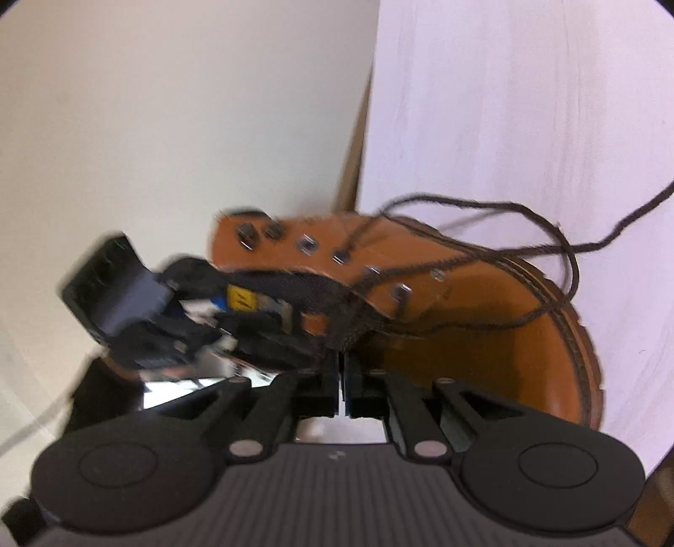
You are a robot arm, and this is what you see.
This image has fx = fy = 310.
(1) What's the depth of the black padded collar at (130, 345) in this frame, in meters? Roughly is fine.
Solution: 0.22
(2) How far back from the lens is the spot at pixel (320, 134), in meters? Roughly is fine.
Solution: 1.43
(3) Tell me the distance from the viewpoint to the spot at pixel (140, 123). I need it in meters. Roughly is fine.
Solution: 1.02
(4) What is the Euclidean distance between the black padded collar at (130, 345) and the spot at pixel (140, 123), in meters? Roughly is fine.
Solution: 1.31
